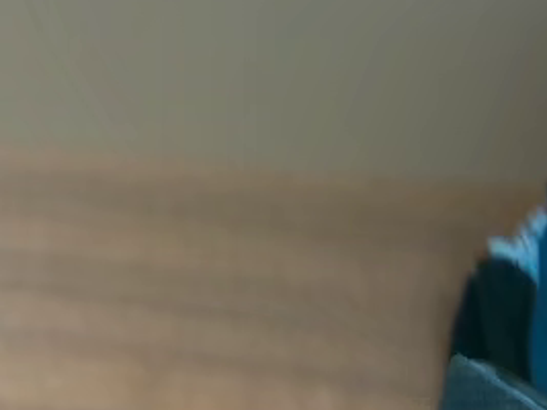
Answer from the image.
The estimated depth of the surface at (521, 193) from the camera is 648 millimetres.
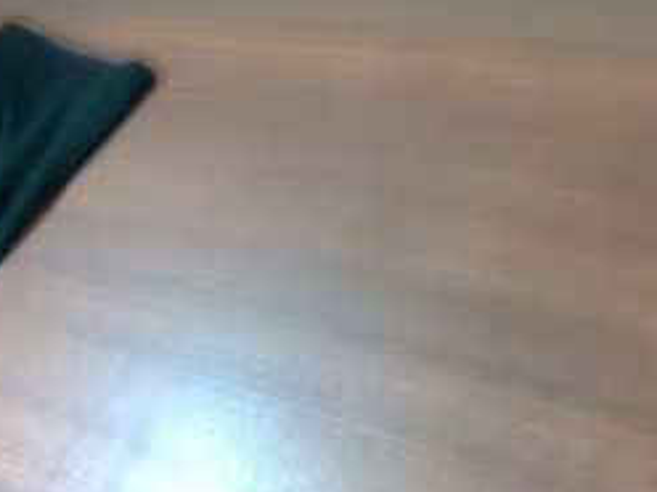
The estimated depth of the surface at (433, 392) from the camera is 425 millimetres.
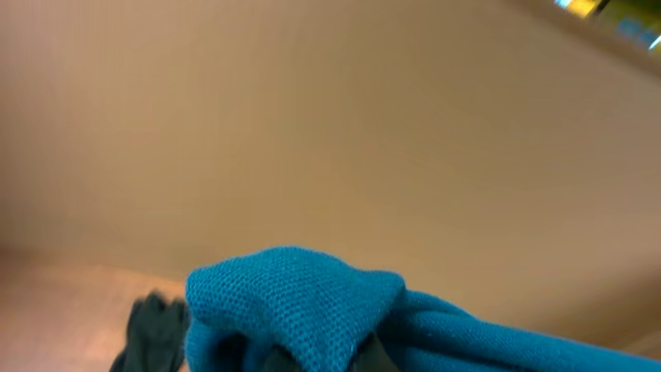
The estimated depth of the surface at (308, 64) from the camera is 512 millimetres.
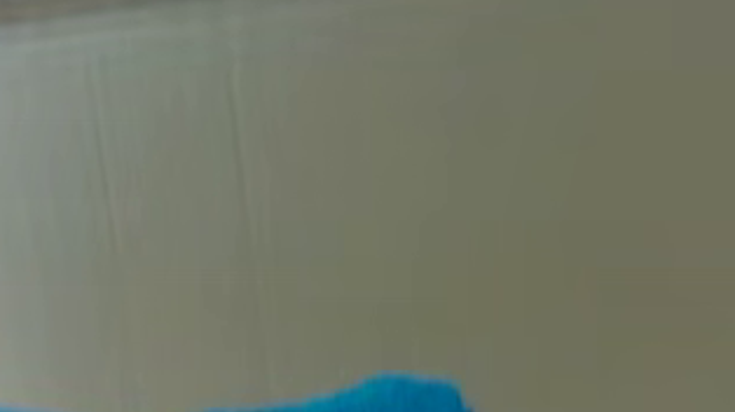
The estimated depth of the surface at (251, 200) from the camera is 378 millimetres.
